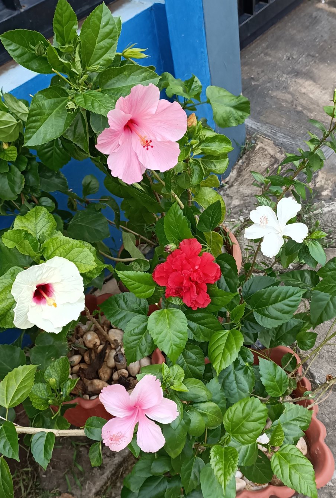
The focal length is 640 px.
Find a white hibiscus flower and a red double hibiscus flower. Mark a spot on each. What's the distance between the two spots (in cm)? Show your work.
White hibiscus flower: pixel (48, 296), depth ≈ 84.5 cm
Red double hibiscus flower: pixel (188, 274), depth ≈ 88.0 cm
Gap in the image plane ≈ 18.9 cm
Depth gap = 88.0 - 84.5 = 3.5 cm
Straight-line distance = √(gap in the image plane² + depth gap²) = √(18.9² + 3.5²) = 19.2 cm
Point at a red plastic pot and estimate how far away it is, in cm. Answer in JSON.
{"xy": [95, 404], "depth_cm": 118.8}
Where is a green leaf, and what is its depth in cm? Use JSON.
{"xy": [99, 38], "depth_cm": 89.9}
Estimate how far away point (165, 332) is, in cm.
91.9
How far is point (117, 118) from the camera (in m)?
0.85
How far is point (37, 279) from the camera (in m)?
0.82
